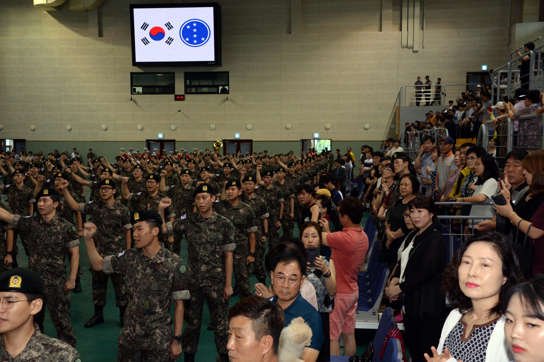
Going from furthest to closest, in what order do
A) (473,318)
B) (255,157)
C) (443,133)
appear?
(255,157)
(443,133)
(473,318)

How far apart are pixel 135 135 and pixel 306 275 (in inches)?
900

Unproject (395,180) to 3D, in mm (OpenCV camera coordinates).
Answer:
(1964, -4, 6734)

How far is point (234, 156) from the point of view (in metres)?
21.5

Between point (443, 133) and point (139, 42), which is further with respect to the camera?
point (139, 42)

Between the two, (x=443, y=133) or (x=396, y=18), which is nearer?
(x=443, y=133)

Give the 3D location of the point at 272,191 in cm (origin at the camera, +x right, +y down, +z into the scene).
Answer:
(1, 23, 934)

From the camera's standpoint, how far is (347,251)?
13.1 ft

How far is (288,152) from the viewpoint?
23703mm

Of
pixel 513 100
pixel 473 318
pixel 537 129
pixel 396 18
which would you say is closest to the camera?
pixel 473 318

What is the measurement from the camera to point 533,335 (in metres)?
1.51

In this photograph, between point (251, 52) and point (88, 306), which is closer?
point (88, 306)

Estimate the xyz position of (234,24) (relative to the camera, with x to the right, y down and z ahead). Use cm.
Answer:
(-210, -866, 2344)

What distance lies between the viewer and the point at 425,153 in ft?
29.7

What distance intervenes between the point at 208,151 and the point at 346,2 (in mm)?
11638

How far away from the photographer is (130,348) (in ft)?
11.4

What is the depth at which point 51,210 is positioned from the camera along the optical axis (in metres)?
4.91

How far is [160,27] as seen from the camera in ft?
73.7

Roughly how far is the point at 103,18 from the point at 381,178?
21758mm

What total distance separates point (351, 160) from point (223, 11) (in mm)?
11306

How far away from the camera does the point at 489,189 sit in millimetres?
4844

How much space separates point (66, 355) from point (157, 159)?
51.6 ft

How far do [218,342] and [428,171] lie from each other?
19.4ft
